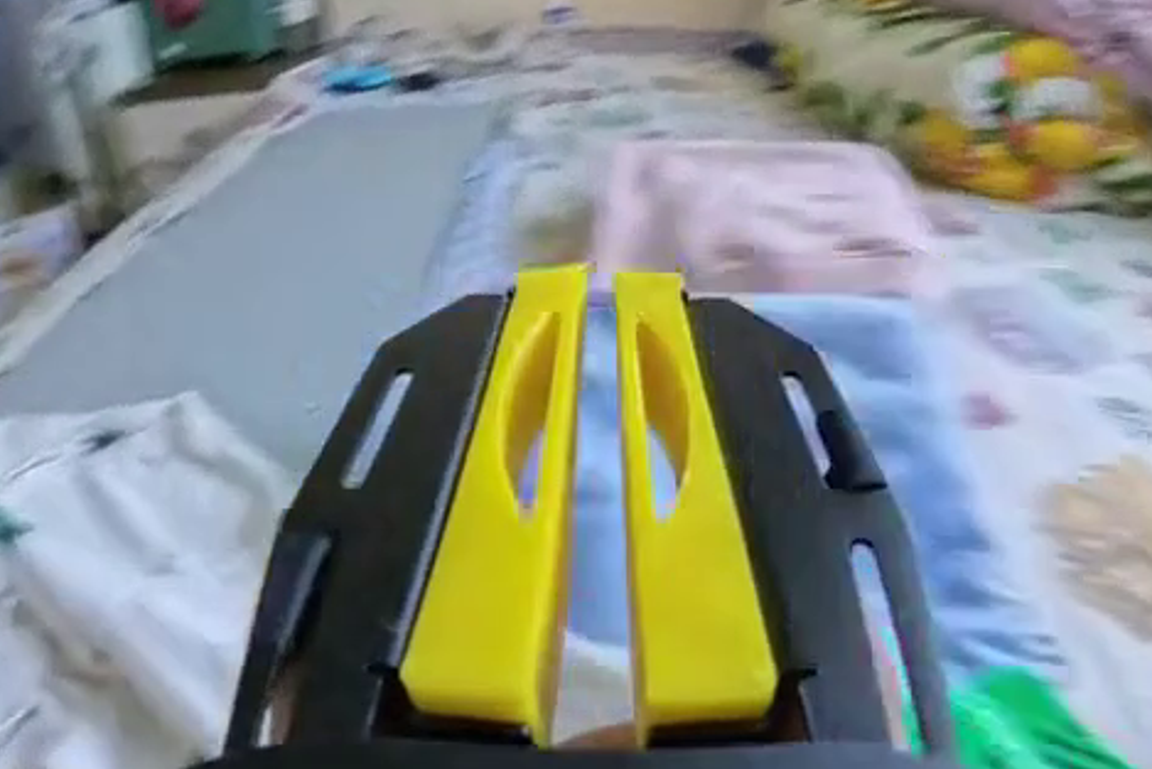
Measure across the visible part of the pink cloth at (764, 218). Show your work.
Physical size ≈ 43.0 cm
Edges: (598, 216), (925, 220)
Size in pixels = √((925 - 598)² + (220 - 216)²) = 327 px
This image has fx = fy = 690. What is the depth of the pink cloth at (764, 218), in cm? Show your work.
Distance = focal length × physical size / size in pixels = 690 × 43.0 / 327 = 90.7 cm
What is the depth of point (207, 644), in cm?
43.9
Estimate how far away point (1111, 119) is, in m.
1.276
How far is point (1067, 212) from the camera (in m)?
1.316
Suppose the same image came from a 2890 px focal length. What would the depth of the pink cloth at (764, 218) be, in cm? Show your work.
Distance = focal length × physical size / size in pixels = 2890 × 43.0 / 327 = 380.0 cm
